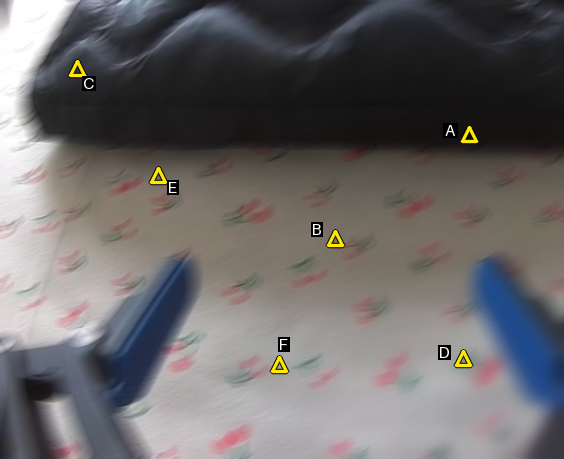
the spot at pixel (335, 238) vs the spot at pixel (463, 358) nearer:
The spot at pixel (463, 358)
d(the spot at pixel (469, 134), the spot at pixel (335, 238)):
3 inches
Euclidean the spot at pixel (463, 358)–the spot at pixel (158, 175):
7 inches
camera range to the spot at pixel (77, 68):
6 inches
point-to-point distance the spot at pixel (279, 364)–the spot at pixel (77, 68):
7 inches
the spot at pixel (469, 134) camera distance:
6 inches
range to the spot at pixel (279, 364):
6 inches
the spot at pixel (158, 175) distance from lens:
7 inches
